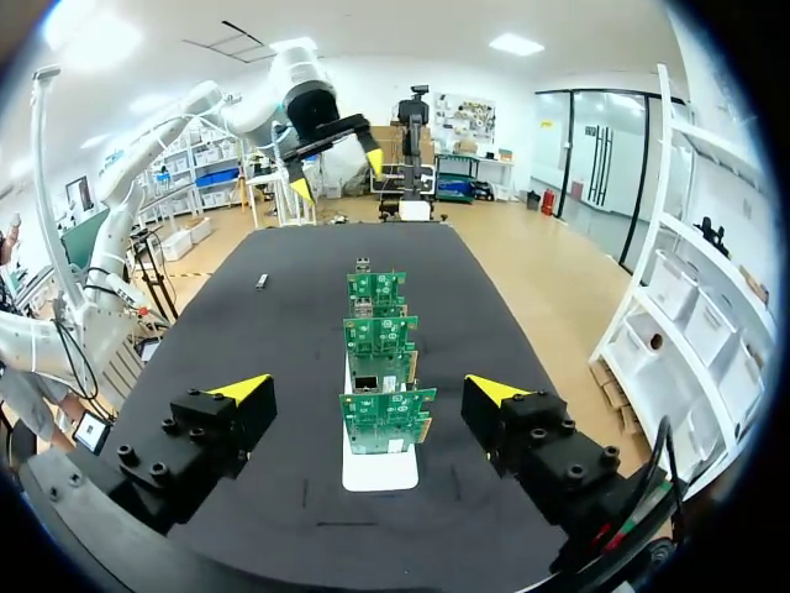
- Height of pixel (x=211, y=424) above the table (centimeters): 22.8
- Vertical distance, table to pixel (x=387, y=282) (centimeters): 13.4
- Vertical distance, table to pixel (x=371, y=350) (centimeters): 10.5
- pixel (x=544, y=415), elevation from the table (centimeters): 22.6
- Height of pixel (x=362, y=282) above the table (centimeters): 13.5
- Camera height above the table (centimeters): 29.2
